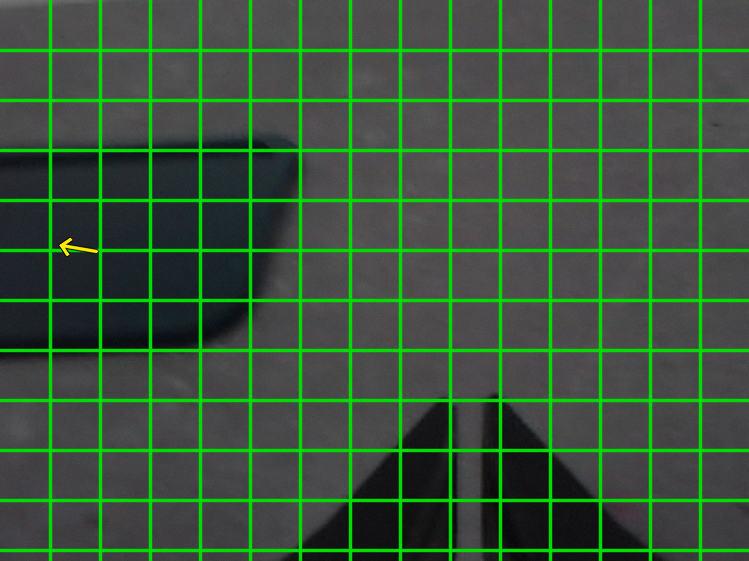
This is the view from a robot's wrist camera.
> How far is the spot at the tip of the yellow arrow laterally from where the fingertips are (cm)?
left 18
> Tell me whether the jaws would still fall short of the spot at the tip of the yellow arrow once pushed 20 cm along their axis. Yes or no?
yes
